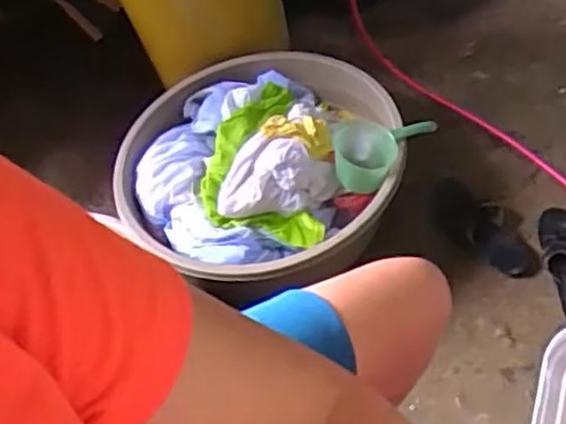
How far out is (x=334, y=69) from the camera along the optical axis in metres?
1.584

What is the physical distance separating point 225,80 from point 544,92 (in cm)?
81.7

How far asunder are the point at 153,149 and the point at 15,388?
4.547 feet

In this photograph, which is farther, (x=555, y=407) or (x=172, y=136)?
(x=172, y=136)

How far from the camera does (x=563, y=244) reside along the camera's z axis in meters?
1.356

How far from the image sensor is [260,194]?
140.9 cm

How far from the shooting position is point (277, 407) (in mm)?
327

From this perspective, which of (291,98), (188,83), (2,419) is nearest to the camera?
(2,419)

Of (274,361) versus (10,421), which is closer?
(10,421)

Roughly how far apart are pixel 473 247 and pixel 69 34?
3.898ft

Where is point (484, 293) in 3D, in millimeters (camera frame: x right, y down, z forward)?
(425, 172, 1408)

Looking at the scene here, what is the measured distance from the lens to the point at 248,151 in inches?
57.28

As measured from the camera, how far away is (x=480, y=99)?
1.695m

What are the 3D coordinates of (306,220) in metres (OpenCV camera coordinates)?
(0.051, 0.016, 1.406)

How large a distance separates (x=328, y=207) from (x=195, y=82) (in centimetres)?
50.8

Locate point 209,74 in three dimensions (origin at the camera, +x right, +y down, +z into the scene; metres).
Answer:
(-0.181, -0.349, 1.722)

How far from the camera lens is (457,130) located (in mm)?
1604

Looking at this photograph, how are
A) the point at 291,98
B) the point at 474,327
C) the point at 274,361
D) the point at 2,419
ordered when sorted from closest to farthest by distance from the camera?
1. the point at 2,419
2. the point at 274,361
3. the point at 474,327
4. the point at 291,98

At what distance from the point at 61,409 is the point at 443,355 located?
1222 mm

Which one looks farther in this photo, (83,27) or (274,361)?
(83,27)

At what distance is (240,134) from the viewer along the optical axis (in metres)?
1.464

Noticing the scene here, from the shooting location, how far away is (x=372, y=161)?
1445mm

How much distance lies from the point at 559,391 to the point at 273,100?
113.4cm
